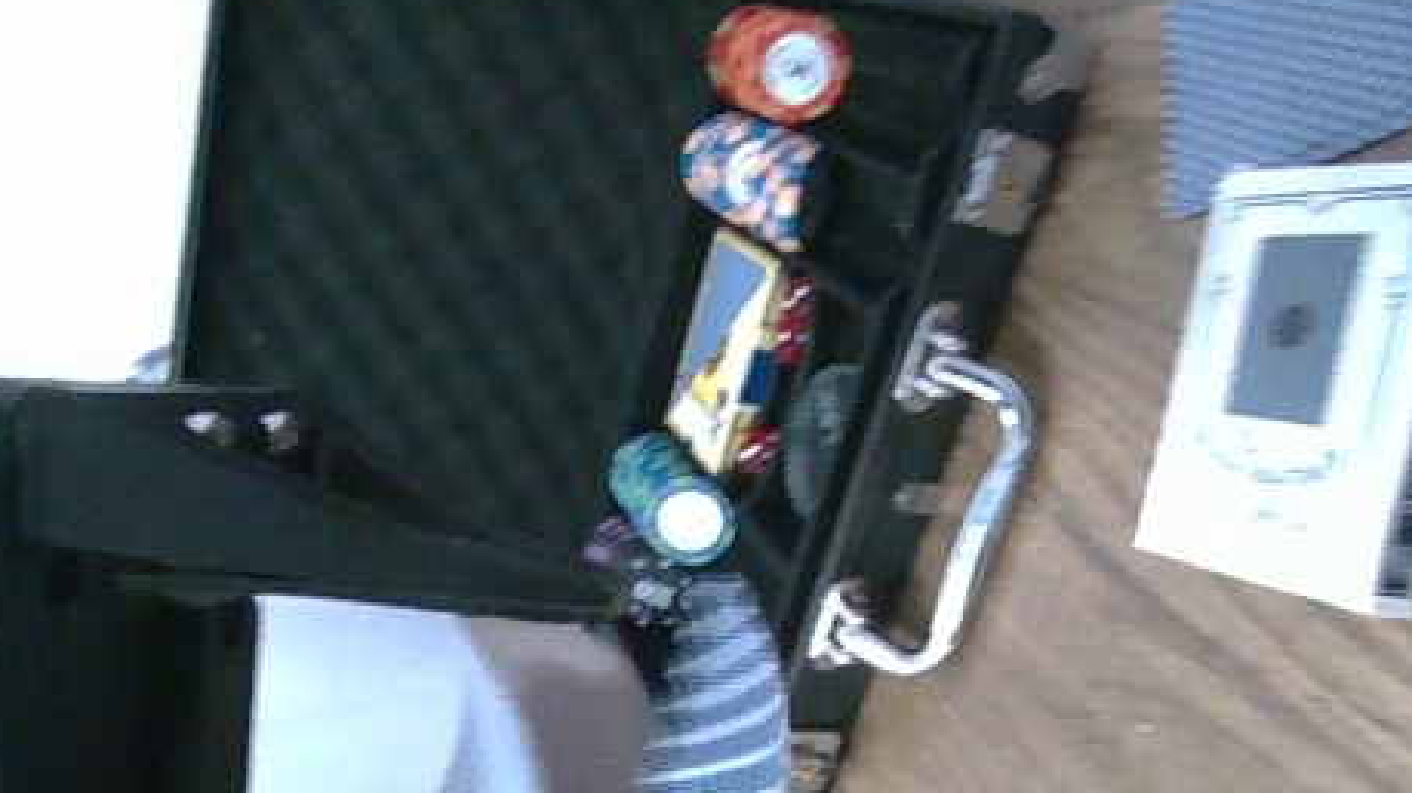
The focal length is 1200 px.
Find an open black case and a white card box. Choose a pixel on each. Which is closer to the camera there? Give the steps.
Open black case: at (490, 173), depth: about 53.3 cm
White card box: at (1336, 388), depth: about 24.6 cm
Comparison: 24.6 < 53.3
Answer: white card box
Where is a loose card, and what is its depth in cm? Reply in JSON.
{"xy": [1336, 19], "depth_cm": 27.5}
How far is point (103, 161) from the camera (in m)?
0.516
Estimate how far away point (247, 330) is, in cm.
54.4
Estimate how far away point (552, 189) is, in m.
0.540
